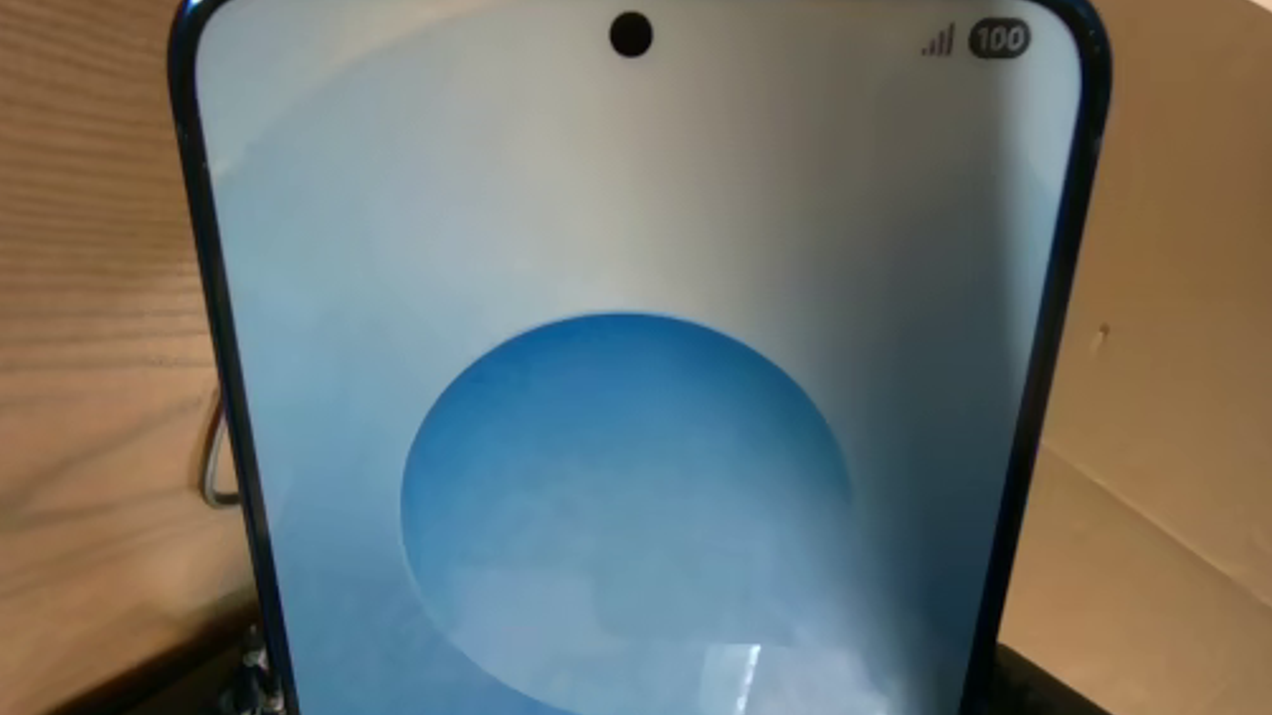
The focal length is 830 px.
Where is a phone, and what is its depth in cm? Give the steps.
Position in the image: (637, 214)
Opposite edges: (226, 402), (1042, 407)
Apparent span = √((1042 − 226)² + (407 − 402)²) = 816 px
Real span ≈ 7.6 cm
Depth = focal length × real span / apparent span = 830 × 7.6 / 816 = 7.7 cm
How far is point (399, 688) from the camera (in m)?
0.088
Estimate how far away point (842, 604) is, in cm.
8.3
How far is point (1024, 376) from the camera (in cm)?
7.4
